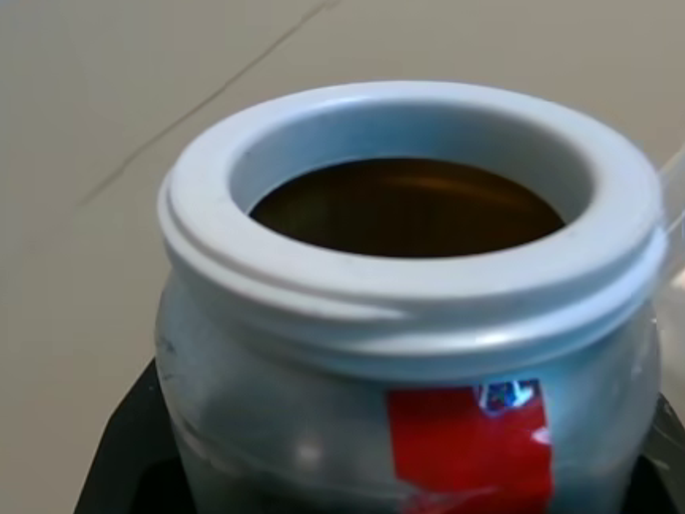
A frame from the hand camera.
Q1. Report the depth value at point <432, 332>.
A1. It's about 6.0 centimeters away.

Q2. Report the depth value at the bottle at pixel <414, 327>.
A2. It's about 6.0 centimeters away.

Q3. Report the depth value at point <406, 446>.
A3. It's about 6.2 centimeters away.

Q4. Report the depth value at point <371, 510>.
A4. It's about 6.3 centimeters away.

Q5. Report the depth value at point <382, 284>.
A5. It's about 6.1 centimeters away.

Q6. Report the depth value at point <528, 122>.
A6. It's about 8.7 centimeters away.

